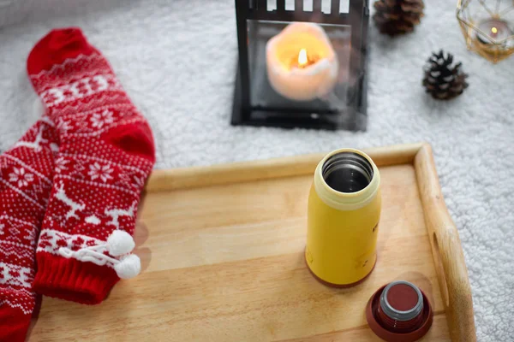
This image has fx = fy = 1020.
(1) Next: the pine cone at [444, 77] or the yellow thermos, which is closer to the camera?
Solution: I'd say the yellow thermos.
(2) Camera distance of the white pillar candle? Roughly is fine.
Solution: 1162 mm, roughly.
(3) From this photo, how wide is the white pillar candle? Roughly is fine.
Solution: About 79 mm across.
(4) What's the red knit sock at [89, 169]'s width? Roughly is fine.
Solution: Approximately 103 mm.
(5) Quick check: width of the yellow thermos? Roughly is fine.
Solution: 65 mm or so.
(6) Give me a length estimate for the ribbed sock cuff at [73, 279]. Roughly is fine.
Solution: 79 mm, roughly.
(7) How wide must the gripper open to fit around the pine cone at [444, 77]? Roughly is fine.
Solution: roughly 50 mm
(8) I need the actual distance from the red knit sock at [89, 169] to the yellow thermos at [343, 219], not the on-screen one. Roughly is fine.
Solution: Roughly 306 mm.
